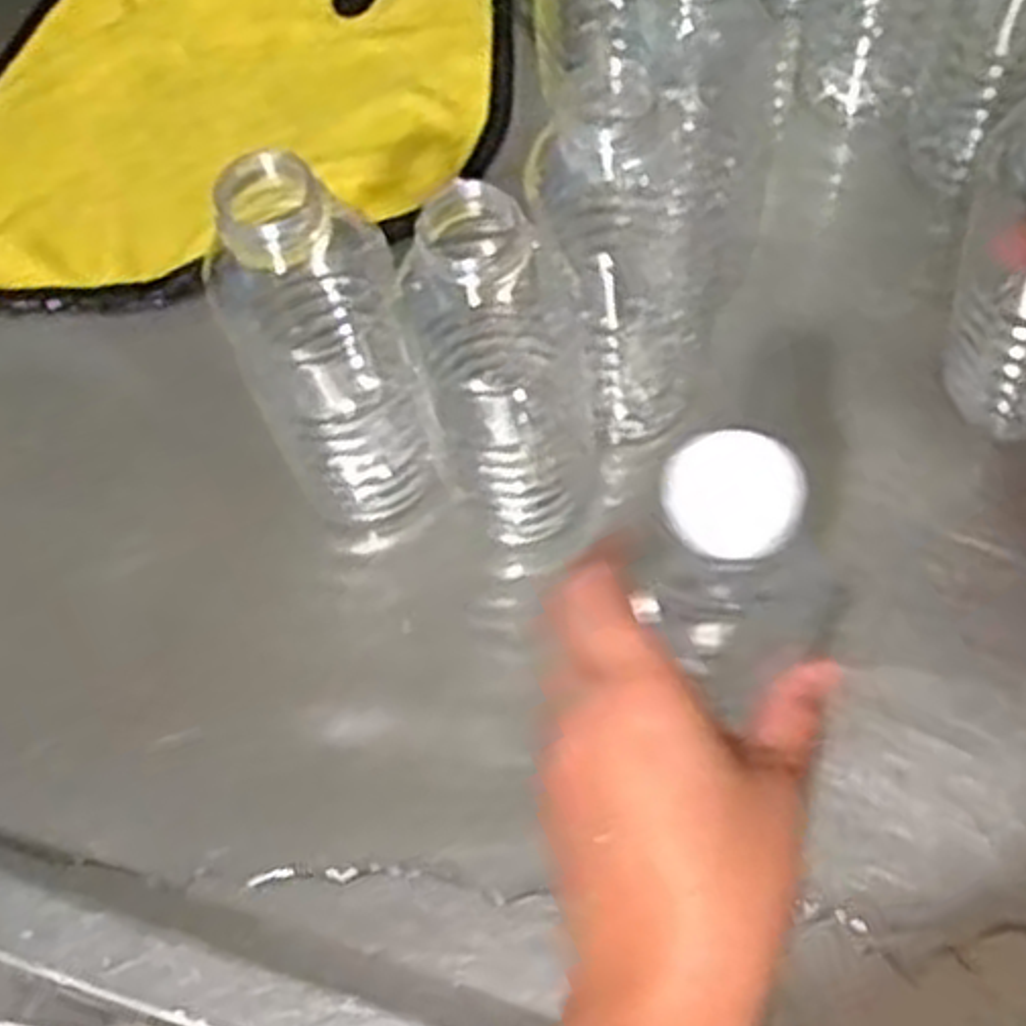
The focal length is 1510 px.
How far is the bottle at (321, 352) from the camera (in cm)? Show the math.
Endpoints: (244, 157), (411, 525)
Real span ≈ 13.2 cm
Apparent span = √((411 − 244)² + (525 − 157)²) = 404 px
Distance = focal length × real span ÷ apparent span = 1510 × 13.2 ÷ 404 = 49.3 cm
